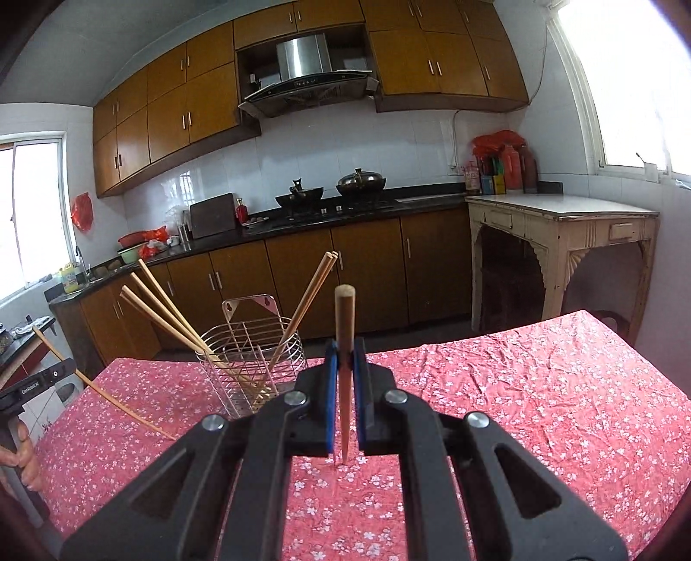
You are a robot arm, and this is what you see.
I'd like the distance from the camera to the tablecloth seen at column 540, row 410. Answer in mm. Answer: 254
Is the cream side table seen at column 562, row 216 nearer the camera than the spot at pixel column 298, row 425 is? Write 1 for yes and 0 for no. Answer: 0
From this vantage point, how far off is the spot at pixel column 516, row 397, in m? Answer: 0.292
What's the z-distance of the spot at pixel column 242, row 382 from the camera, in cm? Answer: 34.4
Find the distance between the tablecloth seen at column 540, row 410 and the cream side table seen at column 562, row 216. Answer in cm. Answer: 59.5
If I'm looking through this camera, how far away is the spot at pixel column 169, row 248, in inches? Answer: 72.5
